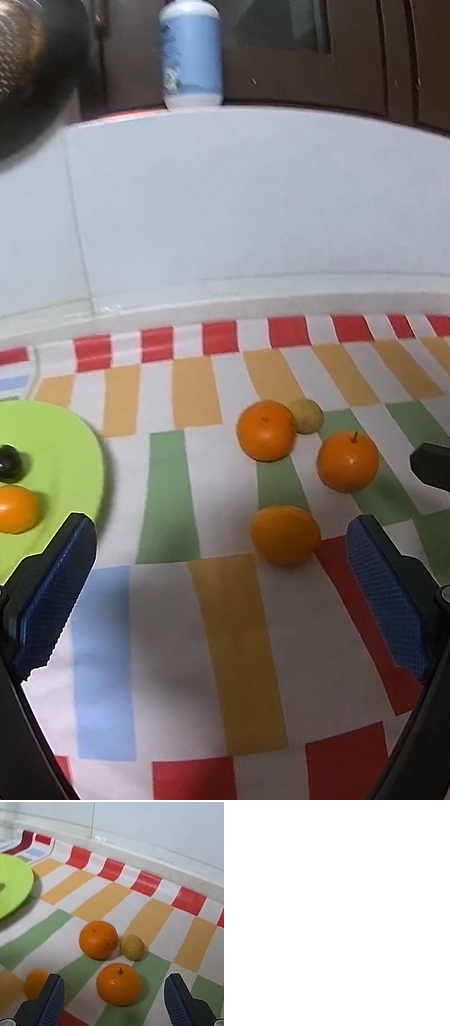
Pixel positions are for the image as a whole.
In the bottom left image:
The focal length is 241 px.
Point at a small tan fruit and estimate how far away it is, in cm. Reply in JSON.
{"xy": [132, 946], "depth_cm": 25.1}
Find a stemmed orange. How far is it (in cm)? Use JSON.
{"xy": [119, 983], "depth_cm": 19.8}
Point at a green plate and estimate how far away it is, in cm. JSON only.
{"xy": [9, 877], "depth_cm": 34.6}
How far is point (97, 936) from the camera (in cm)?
24.0
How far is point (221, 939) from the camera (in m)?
0.307
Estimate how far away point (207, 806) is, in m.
0.303
